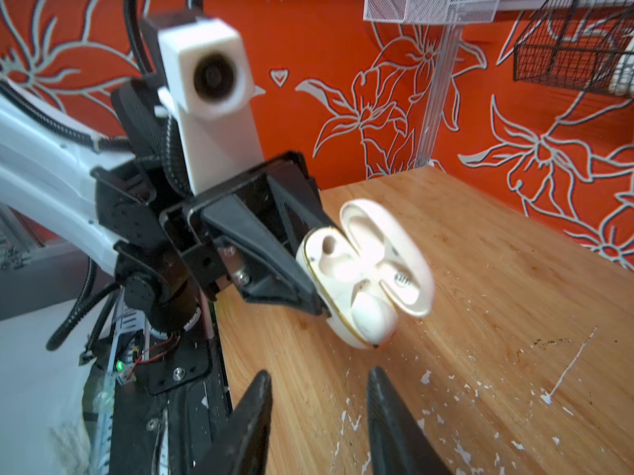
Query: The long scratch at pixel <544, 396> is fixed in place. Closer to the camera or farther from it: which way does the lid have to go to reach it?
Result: farther
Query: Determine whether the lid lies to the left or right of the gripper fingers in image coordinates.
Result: right
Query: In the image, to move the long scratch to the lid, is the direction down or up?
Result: up
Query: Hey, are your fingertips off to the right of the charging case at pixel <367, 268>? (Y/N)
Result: N
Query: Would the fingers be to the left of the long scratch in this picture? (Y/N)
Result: Y
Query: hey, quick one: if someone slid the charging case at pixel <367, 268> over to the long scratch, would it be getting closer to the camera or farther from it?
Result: farther
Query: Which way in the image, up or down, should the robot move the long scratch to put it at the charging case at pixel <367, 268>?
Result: up
